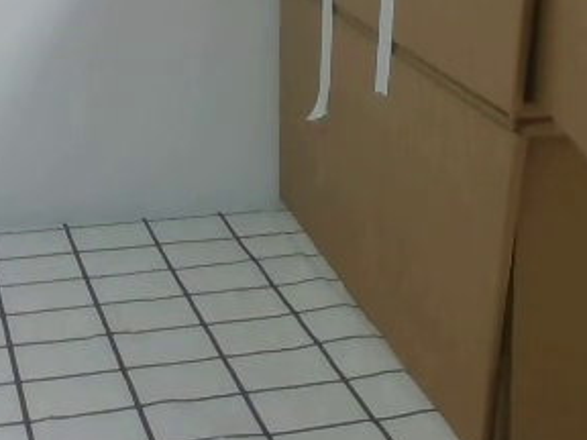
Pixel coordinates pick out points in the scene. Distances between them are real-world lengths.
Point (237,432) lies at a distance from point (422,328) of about 9.0 centimeters.
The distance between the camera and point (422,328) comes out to 51.8 centimeters.
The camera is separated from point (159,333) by 58.7 centimeters.
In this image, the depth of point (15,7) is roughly 67.9 centimeters.
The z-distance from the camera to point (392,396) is 52.3 centimeters.
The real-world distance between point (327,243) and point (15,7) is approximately 20.9 centimeters.
